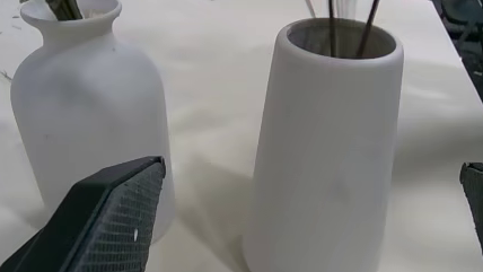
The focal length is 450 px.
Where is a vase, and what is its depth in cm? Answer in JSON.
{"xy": [326, 143], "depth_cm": 19.3}
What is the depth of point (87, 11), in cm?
21.8
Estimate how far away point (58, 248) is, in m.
0.063
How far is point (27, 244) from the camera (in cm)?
6.6
